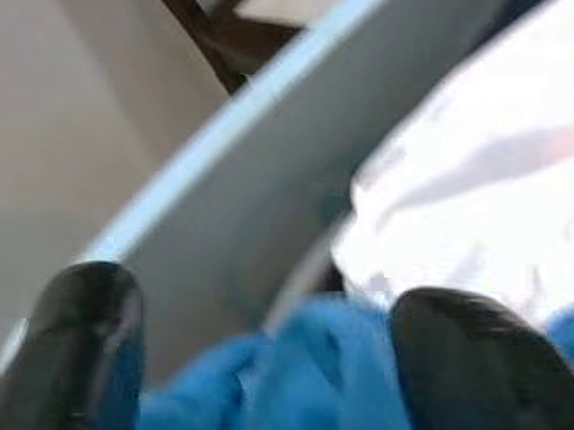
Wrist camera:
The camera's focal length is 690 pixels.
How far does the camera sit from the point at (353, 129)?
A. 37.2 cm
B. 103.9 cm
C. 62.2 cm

A

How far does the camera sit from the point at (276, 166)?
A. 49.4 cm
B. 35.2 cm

B

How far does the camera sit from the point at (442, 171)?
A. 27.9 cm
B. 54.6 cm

A

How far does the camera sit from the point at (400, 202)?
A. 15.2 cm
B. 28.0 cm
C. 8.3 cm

B

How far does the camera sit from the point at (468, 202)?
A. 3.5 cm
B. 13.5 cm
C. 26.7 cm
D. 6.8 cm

C

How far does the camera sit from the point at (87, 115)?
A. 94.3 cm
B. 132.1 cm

A

